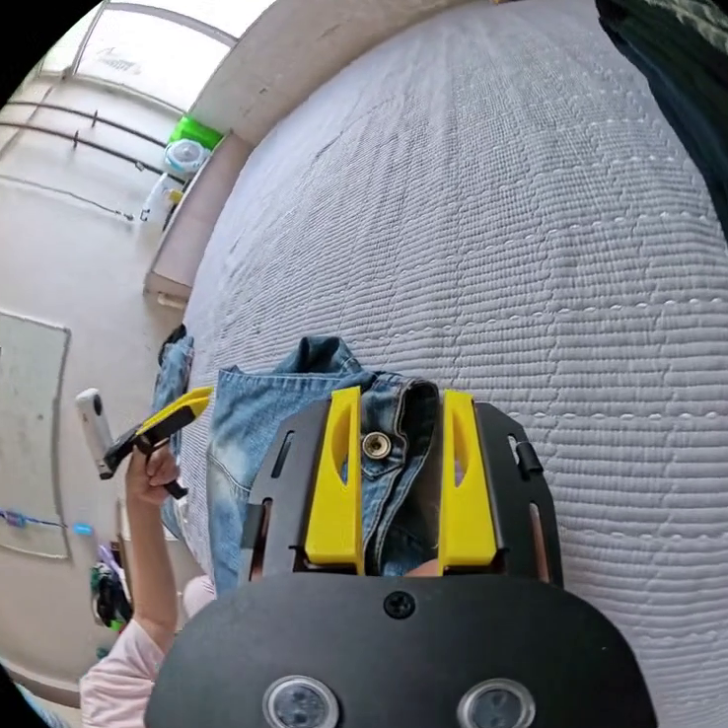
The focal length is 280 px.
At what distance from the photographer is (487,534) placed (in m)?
0.056

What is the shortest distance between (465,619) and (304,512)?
0.047 metres

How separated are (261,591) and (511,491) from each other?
0.068 metres

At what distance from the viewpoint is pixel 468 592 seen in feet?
0.129

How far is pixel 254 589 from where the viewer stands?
44 millimetres

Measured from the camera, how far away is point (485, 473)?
72mm

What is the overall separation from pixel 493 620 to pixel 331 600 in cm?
3.2

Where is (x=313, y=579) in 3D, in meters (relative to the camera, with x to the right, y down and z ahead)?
(-0.012, 0.043, 0.046)

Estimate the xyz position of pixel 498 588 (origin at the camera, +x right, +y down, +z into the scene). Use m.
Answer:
(0.025, 0.044, 0.039)

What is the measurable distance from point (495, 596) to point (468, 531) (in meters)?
0.020

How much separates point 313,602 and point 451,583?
0.091ft

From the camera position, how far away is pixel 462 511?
0.206 feet

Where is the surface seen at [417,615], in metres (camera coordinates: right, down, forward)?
(0.008, 0.046, 0.037)

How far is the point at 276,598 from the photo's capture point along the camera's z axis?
42mm

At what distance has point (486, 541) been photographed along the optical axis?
5.4 cm

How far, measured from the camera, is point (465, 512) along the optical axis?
6.2 cm

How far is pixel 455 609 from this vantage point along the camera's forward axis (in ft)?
0.121

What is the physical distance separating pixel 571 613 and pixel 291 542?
0.218ft
